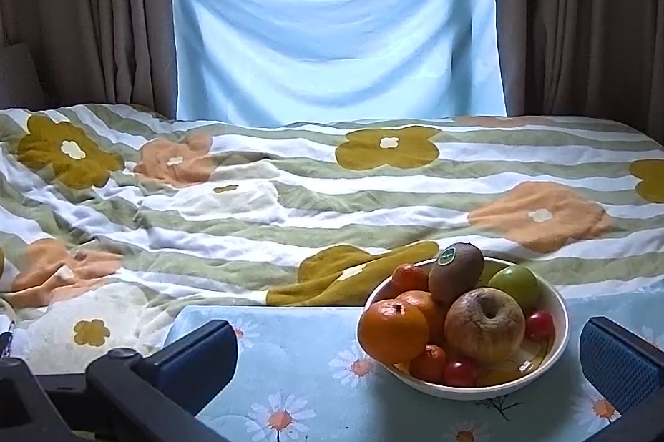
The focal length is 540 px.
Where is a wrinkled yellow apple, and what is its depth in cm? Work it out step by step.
Location: (486, 323)
Edge pixels: (450, 307), (521, 345)
Size in pixels = sqrt((521 - 450)^2 + (345 - 307)^2) = 81 px
Real size ≈ 7.1 cm
Depth = focal length * real size / size in pixels = 540 * 7.1 / 81 = 47.3 cm
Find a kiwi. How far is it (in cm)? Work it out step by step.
Location: (456, 273)
Edge pixels: (429, 290), (481, 252)
Size in pixels = sqrt((481 - 429)^2 + (290 - 252)^2) = 64 px
Real size ≈ 6.1 cm
Depth = focal length * real size / size in pixels = 540 * 6.1 / 64 = 51.5 cm
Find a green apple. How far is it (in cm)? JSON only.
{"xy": [516, 285], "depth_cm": 51.5}
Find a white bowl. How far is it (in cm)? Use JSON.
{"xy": [552, 355], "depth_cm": 45.1}
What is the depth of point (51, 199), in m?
1.062
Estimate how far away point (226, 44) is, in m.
1.679
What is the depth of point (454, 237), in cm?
100.6
